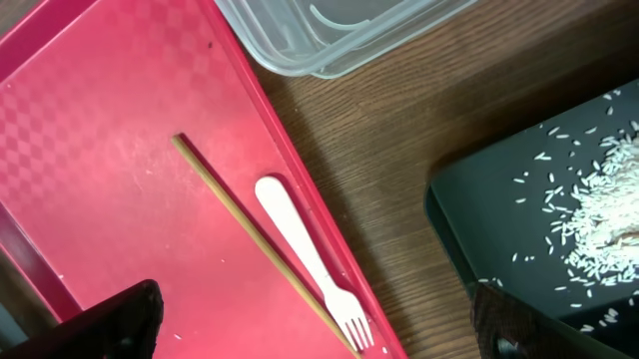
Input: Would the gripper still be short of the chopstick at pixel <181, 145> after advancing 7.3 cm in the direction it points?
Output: yes
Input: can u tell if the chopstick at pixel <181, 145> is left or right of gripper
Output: left
